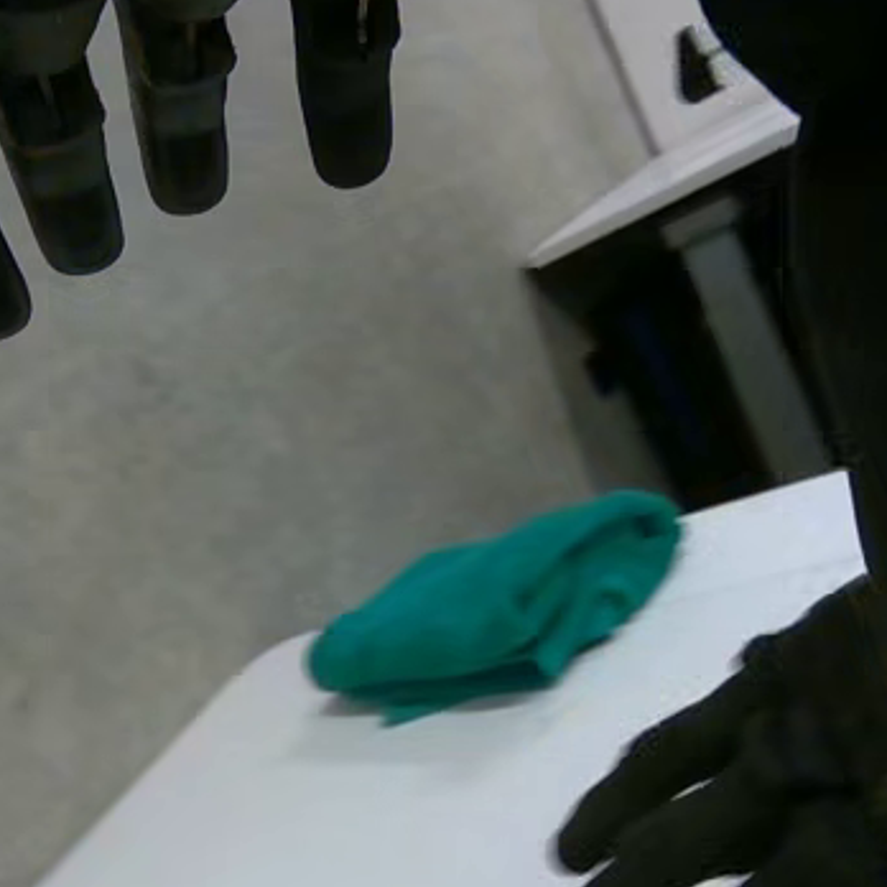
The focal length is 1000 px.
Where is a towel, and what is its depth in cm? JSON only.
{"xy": [485, 618], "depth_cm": 56.1}
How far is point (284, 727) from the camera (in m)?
0.729
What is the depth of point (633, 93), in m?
2.338
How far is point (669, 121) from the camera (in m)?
2.299
